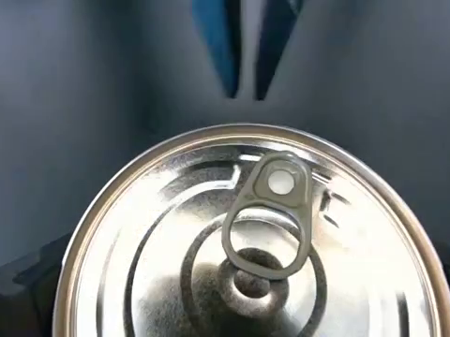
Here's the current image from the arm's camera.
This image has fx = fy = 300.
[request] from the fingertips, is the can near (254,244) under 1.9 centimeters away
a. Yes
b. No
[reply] b
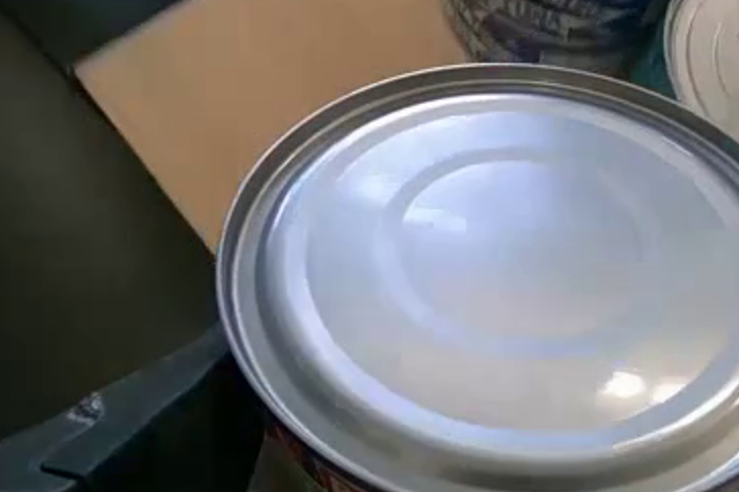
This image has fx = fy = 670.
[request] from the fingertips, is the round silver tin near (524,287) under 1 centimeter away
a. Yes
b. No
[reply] b
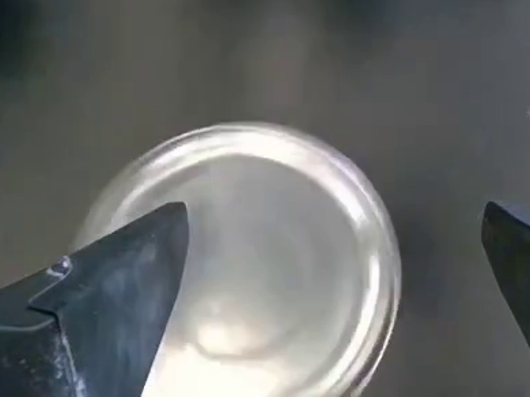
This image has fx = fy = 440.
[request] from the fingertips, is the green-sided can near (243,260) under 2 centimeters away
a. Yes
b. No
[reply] b
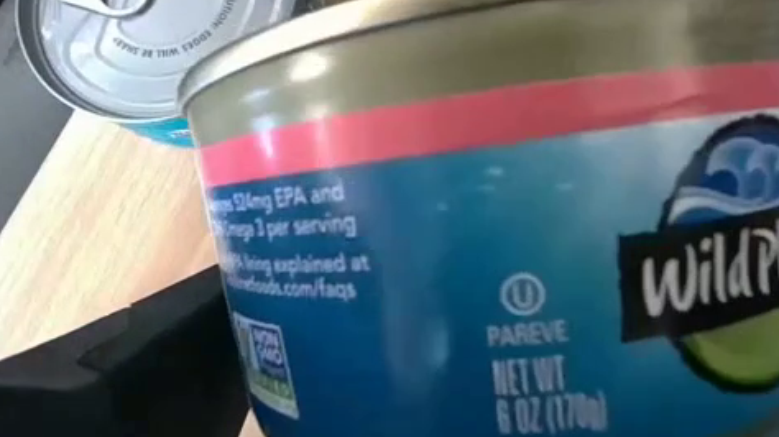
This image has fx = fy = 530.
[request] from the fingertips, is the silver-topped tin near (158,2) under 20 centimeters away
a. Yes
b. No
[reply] a
